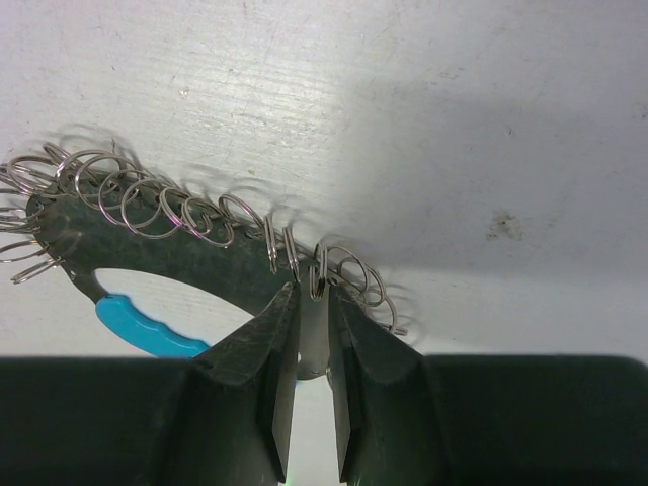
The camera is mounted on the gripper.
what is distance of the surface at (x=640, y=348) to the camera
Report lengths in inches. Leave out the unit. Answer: 6
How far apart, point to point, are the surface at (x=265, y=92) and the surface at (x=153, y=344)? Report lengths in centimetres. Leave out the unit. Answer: 17
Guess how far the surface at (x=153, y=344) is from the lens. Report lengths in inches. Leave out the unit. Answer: 9
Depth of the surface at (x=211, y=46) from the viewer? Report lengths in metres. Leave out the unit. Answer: 0.12
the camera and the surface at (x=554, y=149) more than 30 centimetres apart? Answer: No.
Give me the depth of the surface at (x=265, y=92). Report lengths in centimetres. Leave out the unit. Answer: 12
